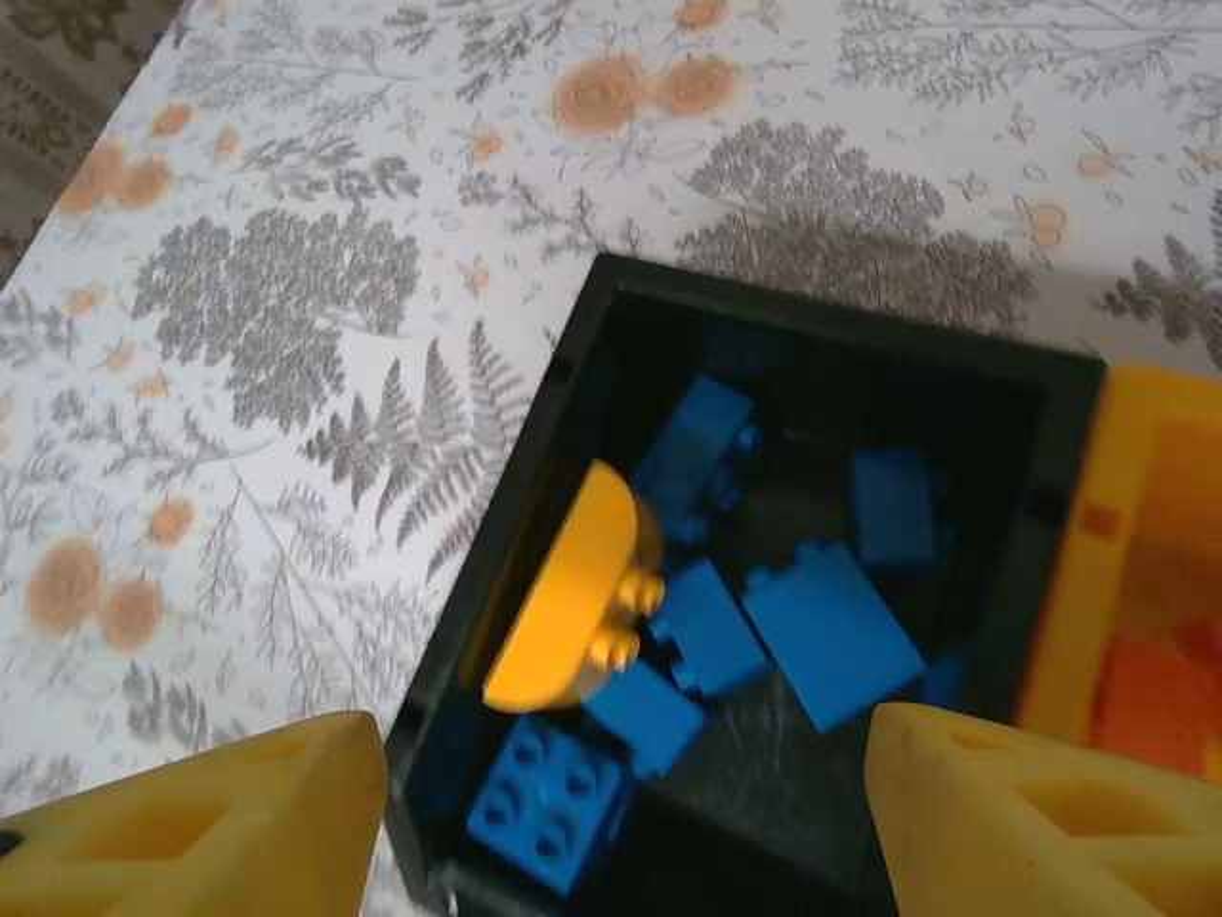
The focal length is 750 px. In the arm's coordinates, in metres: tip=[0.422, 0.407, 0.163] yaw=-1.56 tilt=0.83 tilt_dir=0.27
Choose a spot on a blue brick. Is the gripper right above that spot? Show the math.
Blue brick: at (548, 807)
Going straight down, the gripper lands at: (752, 738)
Error right in the picture ≈ -0.048 m
Error up in the picture ≈ -0.015 m
Picture right, in the arm's axes = (cos(yaw), sin(yaw)) = (cos(-1.56), sin(-1.56)) = (0.011, -1.000)
Picture up, in the arm's axes = (-sin(yaw), cos(yaw)) = (1.000, 0.011)
Move = error right × picture right + error up × picture up = -0.048 × (0.011, -1.000) + (-0.015) × (1.000, 0.011) = (-0.016, 0.048) m
Goal = tip + move = (0.422, 0.407) + (-0.016, 0.048) = (0.406, 0.455) m
Length of the move = √((-0.016)² + 0.048²) = 0.051 m
Lined up (within 0.02 m)? 0.051 ≥ 0.02, so no
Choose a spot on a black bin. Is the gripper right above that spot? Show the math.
Black bin: at (757, 822)
Going straight down, the gripper lands at: (752, 738)
Error right in the picture ≈ -0.001 m
Error up in the picture ≈ -0.023 m
Picture right, in the arm's axes = (cos(yaw), sin(yaw)) = (cos(-1.56), sin(-1.56)) = (0.011, -1.000)
Picture up, in the arm's axes = (-sin(yaw), cos(yaw)) = (1.000, 0.011)
Move = error right × picture right + error up × picture up = -0.001 × (0.011, -1.000) + (-0.023) × (1.000, 0.011) = (-0.023, 0.001) m
Goal = tip + move = (0.422, 0.407) + (-0.023, 0.001) = (0.399, 0.408) m
Length of the move = √((-0.023)² + 0.001²) = 0.023 m
Lined up (within 0.02 m)? 0.023 ≥ 0.02, so no
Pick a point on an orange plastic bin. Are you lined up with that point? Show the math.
Orange plastic bin: at (1127, 650)
Going straight down, the gripper lands at: (752, 738)
Error right in the picture ≈ 0.090 m
Error up in the picture ≈ 0.017 m
Picture right, in the arm's axes = (cos(yaw), sin(yaw)) = (cos(-1.56), sin(-1.56)) = (0.011, -1.000)
Picture up, in the arm's axes = (-sin(yaw), cos(yaw)) = (1.000, 0.011)
Move = error right × picture right + error up × picture up = 0.090 × (0.011, -1.000) + 0.017 × (1.000, 0.011) = (0.018, -0.090) m
Goal = tip + move = (0.422, 0.407) + (0.018, -0.090) = (0.440, 0.317) m
Length of the move = √(0.018² + (-0.090)²) = 0.092 m
Lined up (within 0.02 m)? 0.092 ≥ 0.02, so no
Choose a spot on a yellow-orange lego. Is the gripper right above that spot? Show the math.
Yellow-orange lego: at (569, 639)
Going straight down, the gripper lands at: (752, 738)
Error right in the picture ≈ -0.034 m
Error up in the picture ≈ 0.023 m
Picture right, in the arm's axes = (cos(yaw), sin(yaw)) = (cos(-1.56), sin(-1.56)) = (0.011, -1.000)
Picture up, in the arm's axes = (-sin(yaw), cos(yaw)) = (1.000, 0.011)
Move = error right × picture right + error up × picture up = -0.034 × (0.011, -1.000) + 0.023 × (1.000, 0.011) = (0.023, 0.034) m
Goal = tip + move = (0.422, 0.407) + (0.023, 0.034) = (0.445, 0.441) m
Length of the move = √(0.023² + 0.034²) = 0.041 m
Lined up (within 0.02 m)? 0.041 ≥ 0.02, so no
